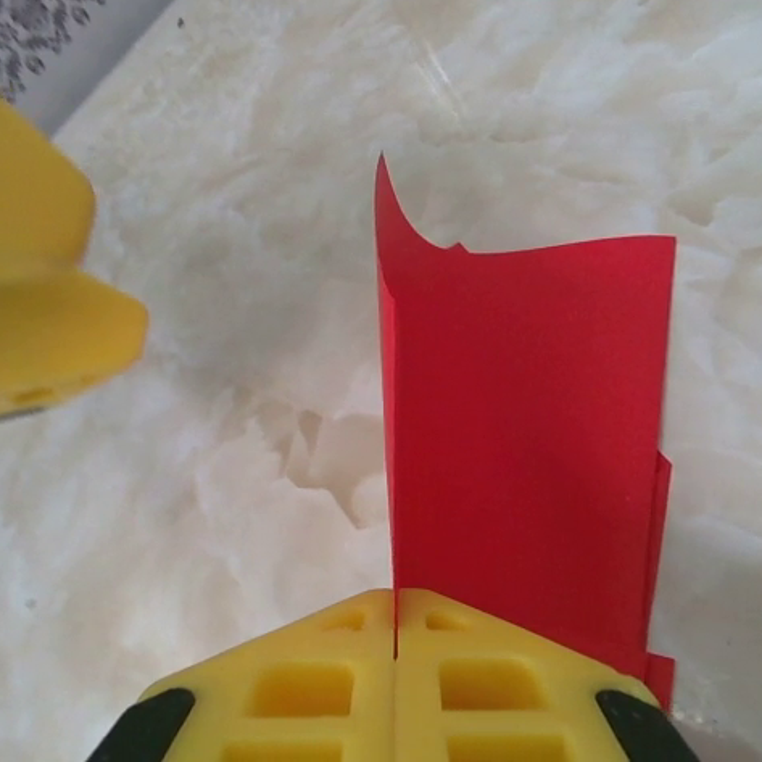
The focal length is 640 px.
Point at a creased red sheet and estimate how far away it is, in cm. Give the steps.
Position in the image: (522, 358)
Edge pixels: (387, 429), (657, 431)
Size in the image = √((657 - 387)² + (431 - 429)²) = 270 px
Actual size ≈ 6.1 cm
Depth = focal length × actual size / size in the image = 640 × 6.1 / 270 = 14.5 cm
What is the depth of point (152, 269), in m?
0.284
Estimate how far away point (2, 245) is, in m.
0.069
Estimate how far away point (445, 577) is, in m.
0.131
